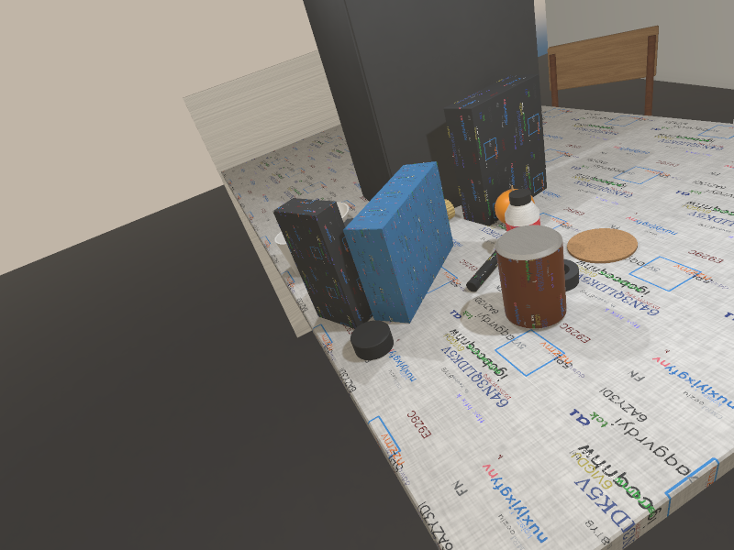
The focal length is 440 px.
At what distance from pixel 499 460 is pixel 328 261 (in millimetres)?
310

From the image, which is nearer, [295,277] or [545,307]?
[545,307]

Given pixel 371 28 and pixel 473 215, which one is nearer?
pixel 371 28

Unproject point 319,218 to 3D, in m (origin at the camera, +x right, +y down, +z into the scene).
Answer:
(-0.059, -0.070, 0.547)

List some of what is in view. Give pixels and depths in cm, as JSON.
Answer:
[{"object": "box", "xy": [401, 242], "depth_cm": 58.6}, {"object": "marker", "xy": [483, 273], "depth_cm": 64.0}, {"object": "cylinder", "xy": [372, 340], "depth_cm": 57.3}]

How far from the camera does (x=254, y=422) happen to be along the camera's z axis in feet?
5.750

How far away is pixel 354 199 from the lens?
3.515 ft

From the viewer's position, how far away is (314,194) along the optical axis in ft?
3.877

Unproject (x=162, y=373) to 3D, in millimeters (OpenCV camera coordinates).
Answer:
(-1026, 496, 2210)

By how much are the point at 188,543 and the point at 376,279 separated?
1300 millimetres

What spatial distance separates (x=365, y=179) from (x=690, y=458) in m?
0.764

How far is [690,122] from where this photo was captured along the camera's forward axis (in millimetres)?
904

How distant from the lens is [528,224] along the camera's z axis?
0.631 metres

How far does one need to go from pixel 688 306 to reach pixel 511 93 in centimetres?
41.3

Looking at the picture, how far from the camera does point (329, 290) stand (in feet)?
2.044

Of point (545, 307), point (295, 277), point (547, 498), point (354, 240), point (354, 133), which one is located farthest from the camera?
point (354, 133)

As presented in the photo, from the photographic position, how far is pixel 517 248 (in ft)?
1.639

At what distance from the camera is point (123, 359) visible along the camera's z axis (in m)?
2.426
